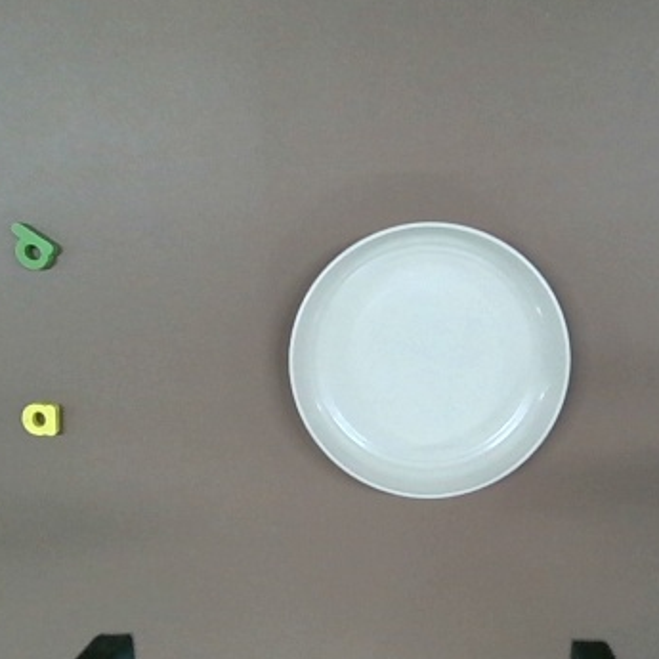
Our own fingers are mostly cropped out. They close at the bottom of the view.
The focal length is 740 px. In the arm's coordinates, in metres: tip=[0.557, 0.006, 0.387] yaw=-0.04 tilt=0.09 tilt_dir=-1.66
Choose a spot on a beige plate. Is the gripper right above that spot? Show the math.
Beige plate: pixel (432, 358)
Spot straight below the gripper: (389, 362)
Error right in the image ≈ 0.032 m
Error up in the image ≈ 0.003 m
Image right, in the arm's axes = (cos(yaw), sin(yaw)) = (cos(-0.04), sin(-0.04)) = (0.999, -0.040)
Image up, in the arm's axes = (-sin(yaw), cos(yaw)) = (0.040, 0.999)
Move = error right * image right + error up * image up = 0.032 * (0.999, -0.040) + 0.003 * (0.040, 0.999) = (0.032, 0.002) m
Target = tip + move = (0.557, 0.006) + (0.032, 0.002) = (0.589, 0.008) m
Distance to move = sqrt(0.032^2 + 0.002^2) = 0.032 m
Lined up (within 0.02 m)? 0.032 >= 0.02, so no
